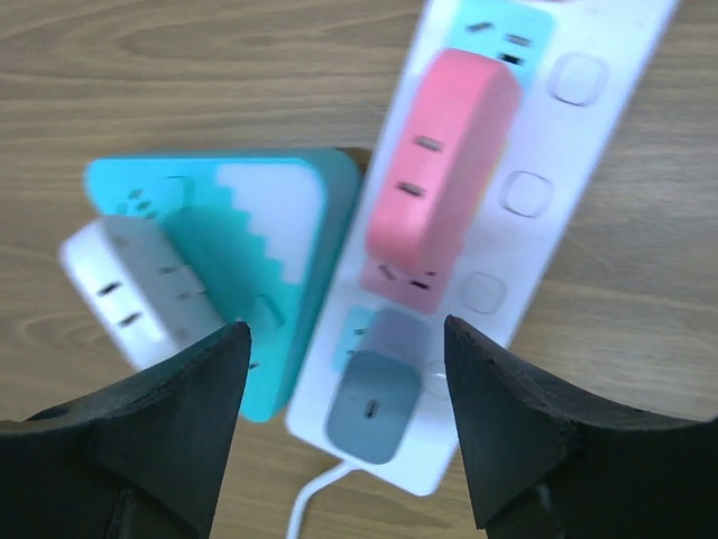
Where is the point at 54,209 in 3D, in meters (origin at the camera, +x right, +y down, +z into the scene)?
(-0.183, -0.038, 0.261)

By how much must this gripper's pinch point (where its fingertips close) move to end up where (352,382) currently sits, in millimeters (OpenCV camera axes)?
(2, 19, 6)

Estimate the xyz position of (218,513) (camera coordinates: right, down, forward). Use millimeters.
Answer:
(-91, 153, 279)

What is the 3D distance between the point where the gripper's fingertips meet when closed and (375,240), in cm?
3.5

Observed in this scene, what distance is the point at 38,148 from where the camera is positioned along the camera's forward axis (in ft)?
0.837

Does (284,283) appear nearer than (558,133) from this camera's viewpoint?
No

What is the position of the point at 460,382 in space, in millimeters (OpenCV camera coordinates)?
(28, 31, 126)

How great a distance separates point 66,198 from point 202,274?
0.123 m

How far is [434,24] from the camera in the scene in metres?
0.165

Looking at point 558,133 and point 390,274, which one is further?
point 390,274

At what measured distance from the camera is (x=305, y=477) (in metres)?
0.257

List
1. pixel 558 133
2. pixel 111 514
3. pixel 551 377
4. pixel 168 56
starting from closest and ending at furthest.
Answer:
pixel 111 514 < pixel 551 377 < pixel 558 133 < pixel 168 56

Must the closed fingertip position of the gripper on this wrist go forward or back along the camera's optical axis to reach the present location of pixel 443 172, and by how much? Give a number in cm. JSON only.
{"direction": "back", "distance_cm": 3.0}

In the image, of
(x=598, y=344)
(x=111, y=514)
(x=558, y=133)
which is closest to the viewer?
(x=111, y=514)

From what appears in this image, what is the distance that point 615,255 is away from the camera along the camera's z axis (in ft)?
0.635

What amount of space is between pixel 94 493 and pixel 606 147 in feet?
0.678

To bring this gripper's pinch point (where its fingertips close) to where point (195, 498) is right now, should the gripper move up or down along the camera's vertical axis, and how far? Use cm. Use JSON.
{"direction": "down", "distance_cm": 3.2}

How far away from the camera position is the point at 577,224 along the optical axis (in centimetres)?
19.5

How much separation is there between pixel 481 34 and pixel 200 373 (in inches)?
5.91

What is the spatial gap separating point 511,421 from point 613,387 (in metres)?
0.153

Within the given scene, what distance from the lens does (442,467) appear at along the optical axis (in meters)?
0.202

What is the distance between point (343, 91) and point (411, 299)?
10.2 centimetres

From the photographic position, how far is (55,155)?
0.253 metres

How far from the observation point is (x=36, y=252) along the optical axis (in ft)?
0.889

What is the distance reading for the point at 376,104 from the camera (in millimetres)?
205

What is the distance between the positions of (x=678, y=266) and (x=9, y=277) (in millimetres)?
373

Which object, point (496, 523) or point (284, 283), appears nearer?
point (496, 523)
